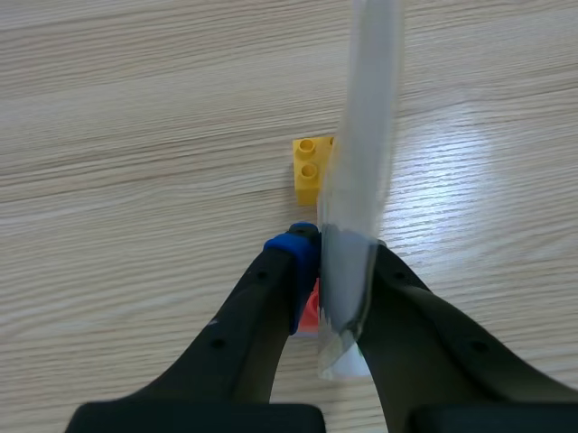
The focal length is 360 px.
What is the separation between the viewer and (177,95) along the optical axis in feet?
0.790

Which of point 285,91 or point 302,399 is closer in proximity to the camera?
point 302,399

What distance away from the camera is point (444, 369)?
0.249ft

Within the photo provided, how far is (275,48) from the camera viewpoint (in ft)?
0.817

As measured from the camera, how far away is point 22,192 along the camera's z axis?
223 mm

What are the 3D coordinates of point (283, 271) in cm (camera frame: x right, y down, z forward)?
(-0.3, 1.5, 11.0)

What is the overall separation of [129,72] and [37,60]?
0.269 ft

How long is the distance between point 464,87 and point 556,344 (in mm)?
154

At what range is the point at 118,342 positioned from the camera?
17.9 centimetres

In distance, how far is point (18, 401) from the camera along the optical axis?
0.568 feet

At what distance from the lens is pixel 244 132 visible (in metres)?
0.223

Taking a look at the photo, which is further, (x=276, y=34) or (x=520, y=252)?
(x=276, y=34)

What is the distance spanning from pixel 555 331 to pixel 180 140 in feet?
0.749

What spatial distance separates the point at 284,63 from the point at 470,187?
146 millimetres

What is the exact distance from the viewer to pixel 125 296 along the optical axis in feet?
0.619

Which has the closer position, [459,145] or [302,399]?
[302,399]

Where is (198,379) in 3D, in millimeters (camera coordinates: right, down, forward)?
(-18, 29, 67)

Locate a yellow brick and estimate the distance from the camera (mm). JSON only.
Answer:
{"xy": [309, 168], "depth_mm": 178}
